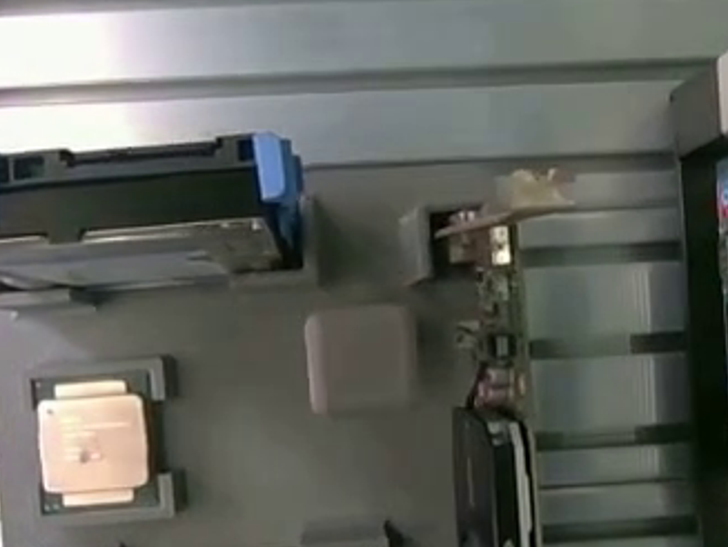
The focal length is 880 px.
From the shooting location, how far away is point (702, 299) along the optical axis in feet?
1.202

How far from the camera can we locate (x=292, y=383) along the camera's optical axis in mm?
365

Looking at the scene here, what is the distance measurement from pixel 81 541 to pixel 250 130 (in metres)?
0.187

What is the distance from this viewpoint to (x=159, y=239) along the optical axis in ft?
0.751

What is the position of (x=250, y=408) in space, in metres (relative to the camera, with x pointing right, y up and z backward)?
(-0.047, -0.056, -0.362)

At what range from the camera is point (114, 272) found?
0.971 feet

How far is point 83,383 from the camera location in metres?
0.349

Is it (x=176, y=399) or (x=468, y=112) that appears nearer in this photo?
(x=176, y=399)

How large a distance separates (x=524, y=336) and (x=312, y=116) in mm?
147

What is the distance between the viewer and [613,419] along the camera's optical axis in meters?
0.380

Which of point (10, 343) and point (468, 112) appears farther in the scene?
point (468, 112)

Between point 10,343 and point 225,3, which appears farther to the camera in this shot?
point 225,3

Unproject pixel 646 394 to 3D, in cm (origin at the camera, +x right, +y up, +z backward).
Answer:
(12.3, -5.3, -38.1)

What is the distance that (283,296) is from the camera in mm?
368

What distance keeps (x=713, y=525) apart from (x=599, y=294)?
10.7cm

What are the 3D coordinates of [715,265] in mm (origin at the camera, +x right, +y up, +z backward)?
(145, 3, -366)

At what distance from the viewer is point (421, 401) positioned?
366 millimetres

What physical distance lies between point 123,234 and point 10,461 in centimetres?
18.4

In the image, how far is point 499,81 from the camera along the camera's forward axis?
0.389m

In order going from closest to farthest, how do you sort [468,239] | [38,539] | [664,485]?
[468,239] < [38,539] < [664,485]

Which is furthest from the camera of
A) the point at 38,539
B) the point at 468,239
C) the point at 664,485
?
the point at 664,485

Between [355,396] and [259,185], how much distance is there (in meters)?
0.060

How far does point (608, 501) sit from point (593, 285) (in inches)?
3.70
